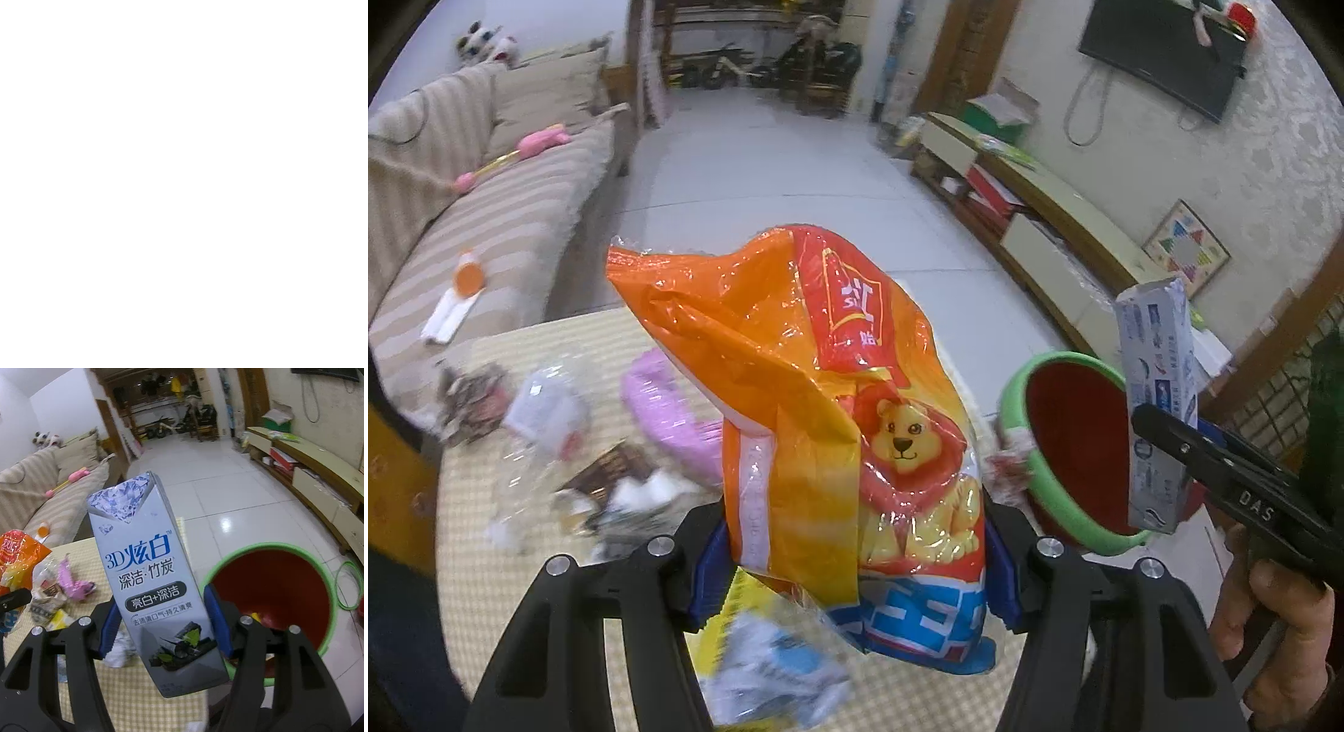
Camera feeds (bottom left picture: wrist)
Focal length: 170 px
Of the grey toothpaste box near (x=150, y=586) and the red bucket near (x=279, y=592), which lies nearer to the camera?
the grey toothpaste box
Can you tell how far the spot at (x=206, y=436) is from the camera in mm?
2577 millimeters
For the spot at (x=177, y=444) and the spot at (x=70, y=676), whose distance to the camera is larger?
the spot at (x=177, y=444)
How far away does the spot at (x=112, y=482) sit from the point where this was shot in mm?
1442 millimeters
